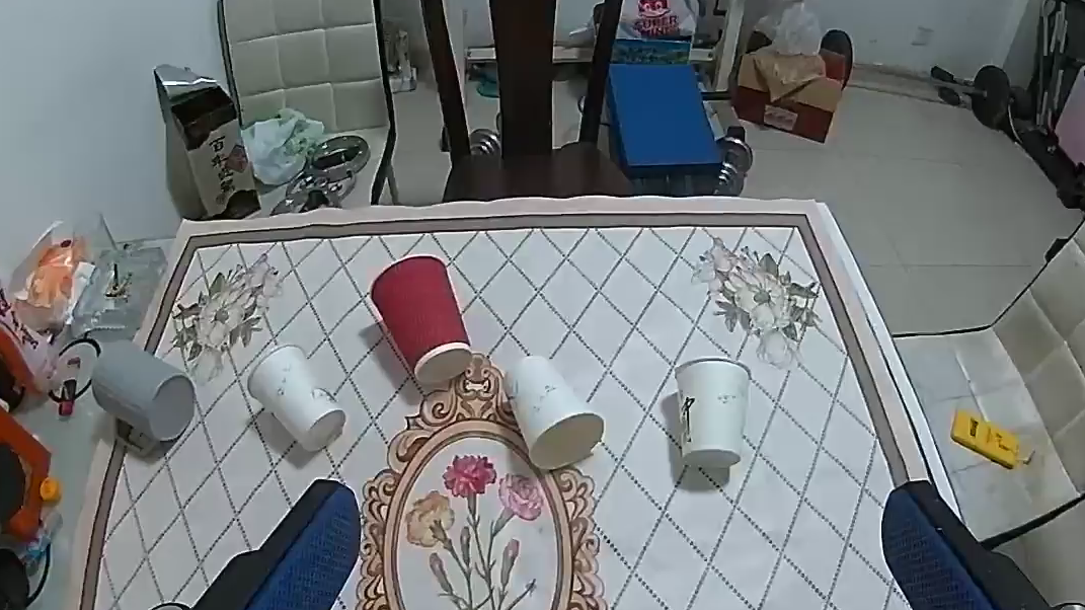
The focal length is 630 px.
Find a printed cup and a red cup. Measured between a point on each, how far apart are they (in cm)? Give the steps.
Printed cup: at (713, 388), depth: about 56.2 cm
Red cup: at (414, 301), depth: about 58.7 cm
Difference across the image: about 29.7 cm
Depth difference = 58.7 - 56.2 = 2.5 cm
Distance = sqrt(difference across the image^2 + depth difference^2) = sqrt(29.7^2 + 2.5^2) = 29.8 cm
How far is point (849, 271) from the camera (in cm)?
76.5
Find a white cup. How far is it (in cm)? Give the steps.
Pixel: (561, 430)
Edge pixels: (535, 355), (575, 462)
Apparent size = sqrt((575 - 535)^2 + (462 - 355)^2) = 114 px
Physical size: about 10.5 cm
Distance = focal length * physical size / apparent size = 630 * 10.5 / 114 = 58.0 cm
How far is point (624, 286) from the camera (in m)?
0.718
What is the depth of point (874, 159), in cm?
224.4
